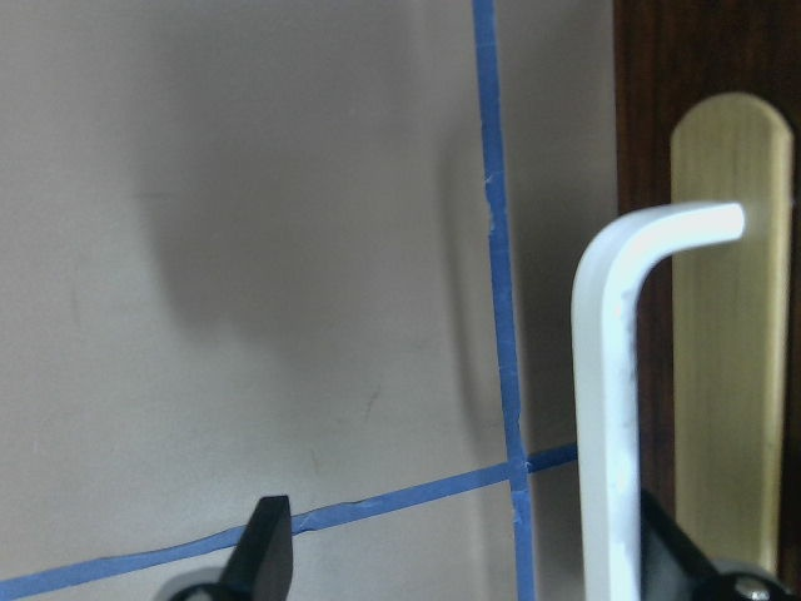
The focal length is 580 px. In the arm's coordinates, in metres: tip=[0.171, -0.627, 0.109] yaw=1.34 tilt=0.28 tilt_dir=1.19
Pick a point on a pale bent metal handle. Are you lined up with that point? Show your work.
Pale bent metal handle: at (602, 415)
Spot straight below the gripper: (364, 392)
Error right in the picture ≈ 0.032 m
Error up in the picture ≈ 0.031 m (measured parallel to the ground, though from here the point appears below the landing spot)
Picture right, in the arm's axes = (cos(yaw), sin(yaw)) = (cos(1.34), sin(1.34)) = (0.229, 0.973)
Picture up, in the arm's axes = (-sin(yaw), cos(yaw)) = (-0.973, 0.229)
Move = error right × picture right + error up × picture up = 0.032 × (0.229, 0.973) + 0.031 × (-0.973, 0.229) = (-0.023, 0.038) m
Target = tip + move = (0.171, -0.627) + (-0.023, 0.038) = (0.148, -0.589) m
Length of the move = √((-0.023)² + 0.038²) = 0.044 m
Lined up (within 0.02 m)? 0.044 ≥ 0.02, so no
